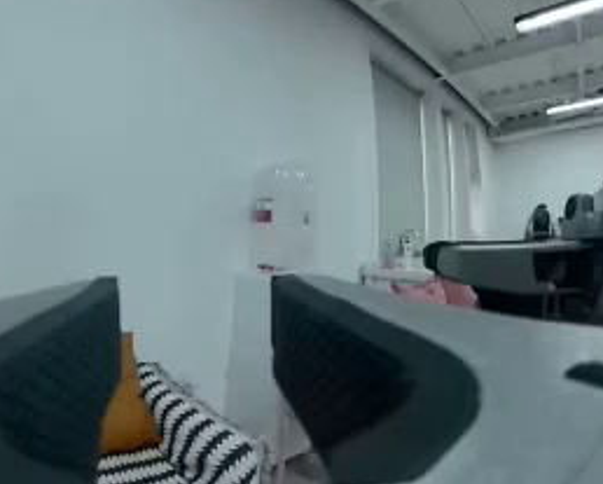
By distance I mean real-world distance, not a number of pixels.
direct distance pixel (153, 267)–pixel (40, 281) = 43.4 centimeters
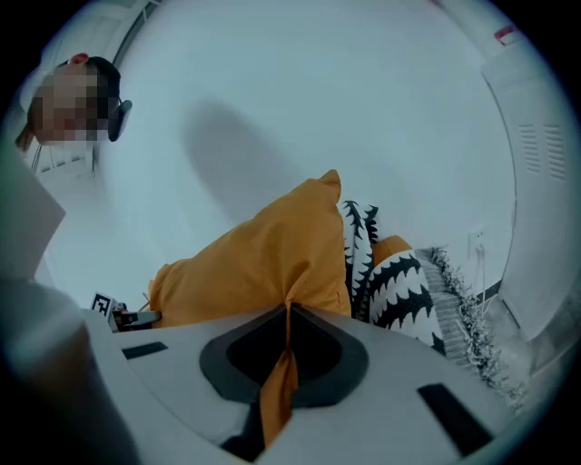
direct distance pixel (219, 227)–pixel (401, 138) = 56.0 centimeters
